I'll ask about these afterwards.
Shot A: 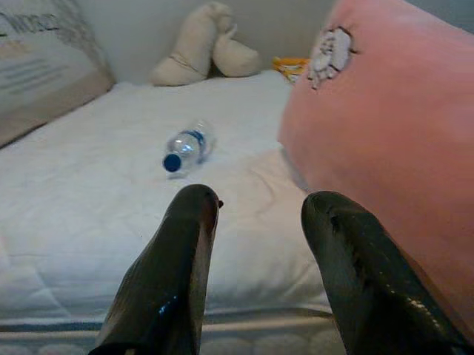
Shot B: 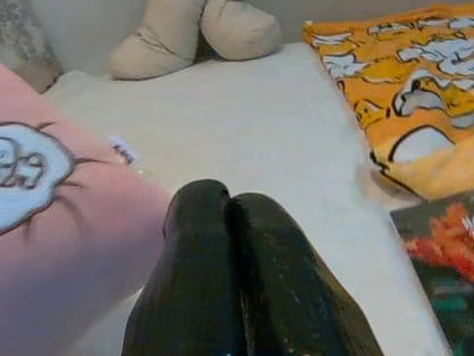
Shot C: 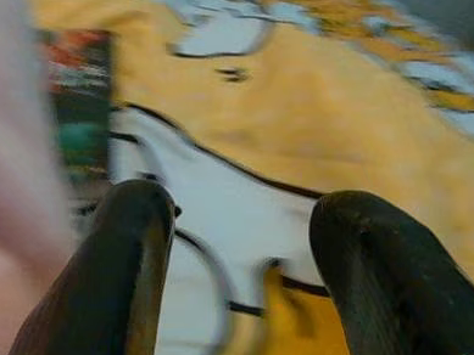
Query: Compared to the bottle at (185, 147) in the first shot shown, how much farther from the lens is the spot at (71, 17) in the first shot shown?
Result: 0.702 m
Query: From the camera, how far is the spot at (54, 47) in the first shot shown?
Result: 1.058 m
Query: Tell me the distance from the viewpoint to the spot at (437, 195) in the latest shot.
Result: 0.312 m
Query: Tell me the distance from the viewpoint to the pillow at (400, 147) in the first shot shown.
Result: 0.268 m
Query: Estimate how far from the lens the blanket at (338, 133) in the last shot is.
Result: 0.321 m
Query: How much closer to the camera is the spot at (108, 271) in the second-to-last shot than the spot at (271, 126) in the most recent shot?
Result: 0.096 m
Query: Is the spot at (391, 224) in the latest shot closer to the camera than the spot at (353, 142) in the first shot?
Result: yes
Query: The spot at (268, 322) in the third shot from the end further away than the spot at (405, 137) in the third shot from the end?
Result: yes
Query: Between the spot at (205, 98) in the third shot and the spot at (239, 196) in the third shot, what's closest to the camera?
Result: the spot at (239, 196) in the third shot
